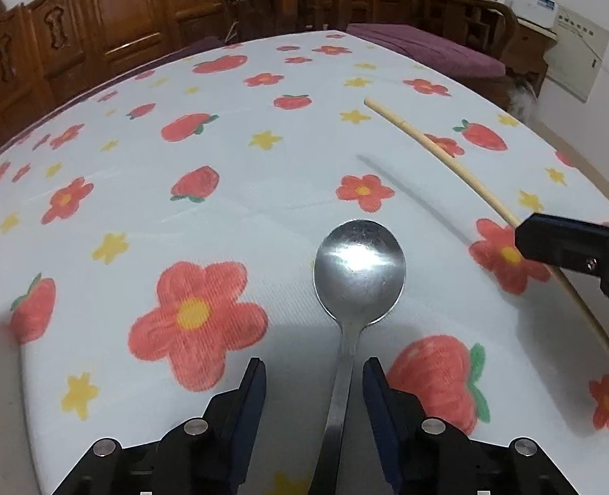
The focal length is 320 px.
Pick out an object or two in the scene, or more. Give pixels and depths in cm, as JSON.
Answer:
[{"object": "shiny metal spoon", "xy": [357, 268], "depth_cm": 13.6}]

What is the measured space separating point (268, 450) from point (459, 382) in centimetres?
8.7

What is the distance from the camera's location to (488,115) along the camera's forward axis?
0.280 meters

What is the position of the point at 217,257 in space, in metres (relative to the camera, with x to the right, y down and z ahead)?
(-0.046, 0.005, 0.164)

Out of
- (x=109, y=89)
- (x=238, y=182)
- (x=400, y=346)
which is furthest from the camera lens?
(x=109, y=89)

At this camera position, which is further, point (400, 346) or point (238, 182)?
point (238, 182)

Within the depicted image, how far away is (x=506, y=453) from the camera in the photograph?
58 millimetres

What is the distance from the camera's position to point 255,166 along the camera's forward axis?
8.36 inches

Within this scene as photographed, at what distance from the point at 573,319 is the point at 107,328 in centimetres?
26.1

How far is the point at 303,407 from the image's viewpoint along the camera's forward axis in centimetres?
11.5

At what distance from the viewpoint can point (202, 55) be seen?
431 millimetres

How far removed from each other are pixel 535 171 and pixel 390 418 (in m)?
0.255

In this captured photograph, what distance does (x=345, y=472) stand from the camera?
97 millimetres

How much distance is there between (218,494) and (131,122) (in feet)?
1.129

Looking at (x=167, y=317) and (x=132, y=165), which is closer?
(x=167, y=317)

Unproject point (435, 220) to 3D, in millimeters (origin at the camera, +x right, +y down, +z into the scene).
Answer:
(78, -18, 177)

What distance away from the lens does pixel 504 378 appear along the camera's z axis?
116 millimetres

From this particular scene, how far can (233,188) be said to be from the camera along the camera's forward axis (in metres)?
0.199
